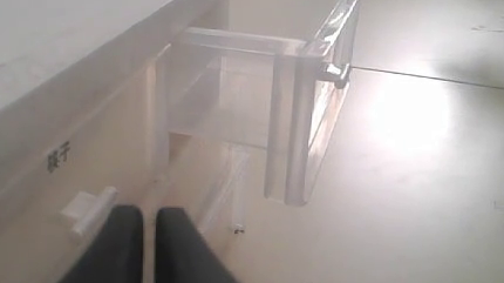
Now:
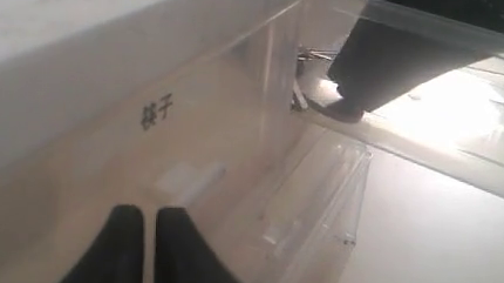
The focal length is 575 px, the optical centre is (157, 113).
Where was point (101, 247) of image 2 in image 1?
on the gripper
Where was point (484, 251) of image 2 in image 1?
[381, 234]
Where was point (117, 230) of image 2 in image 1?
on the gripper
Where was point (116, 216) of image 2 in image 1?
on the gripper
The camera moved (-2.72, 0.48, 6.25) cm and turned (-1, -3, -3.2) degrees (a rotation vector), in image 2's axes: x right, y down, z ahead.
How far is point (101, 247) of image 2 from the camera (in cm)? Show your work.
Match in image 1: it moves with the camera, so can't triangulate
Depth ~ 9.6 cm
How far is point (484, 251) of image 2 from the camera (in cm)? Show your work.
Match in image 1: (381, 234)
Lens distortion: small
Without the rotation = (381, 234) rotated by (1, 3, 3.2) degrees = (408, 239)
Parallax in x = 408 - 484 = -76 px
Pixels from centre = 408 - 157 = 251 px
Depth = (focal length * move right - pixels from centre * move ahead) / parallax = (575 * (-2.72) - 251 * 6.25) / (-76) = (-1564 - 1568.75) / (-76) = -3132.75 / (-76) = 41.2 cm
